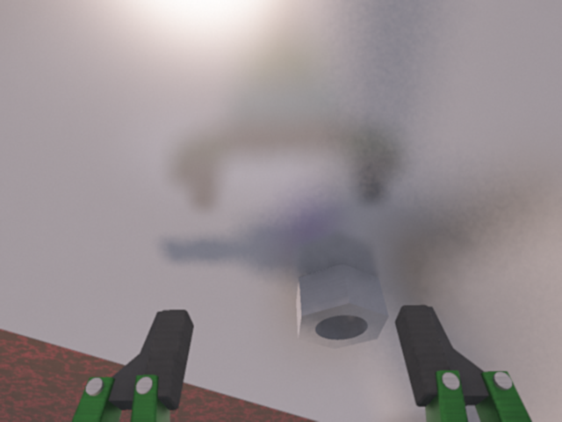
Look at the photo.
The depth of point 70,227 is 0.134 m.
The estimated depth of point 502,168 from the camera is 0.117 m.
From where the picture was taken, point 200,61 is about 0.090 m away.
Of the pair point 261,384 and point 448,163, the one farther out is point 261,384.
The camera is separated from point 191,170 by 0.115 m.
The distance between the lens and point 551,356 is 0.231 m.
